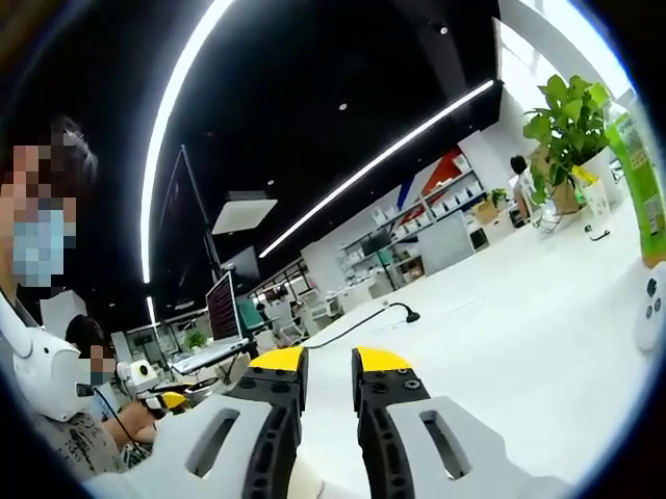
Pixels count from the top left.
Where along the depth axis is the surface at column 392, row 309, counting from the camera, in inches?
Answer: 29.7 inches
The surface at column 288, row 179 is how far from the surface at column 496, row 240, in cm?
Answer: 319.7 centimeters
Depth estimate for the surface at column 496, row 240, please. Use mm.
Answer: 2025 millimeters
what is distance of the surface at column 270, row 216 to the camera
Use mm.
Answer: 4308 millimeters
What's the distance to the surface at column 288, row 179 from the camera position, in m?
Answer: 3.481 meters
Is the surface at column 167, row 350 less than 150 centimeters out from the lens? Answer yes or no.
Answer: no
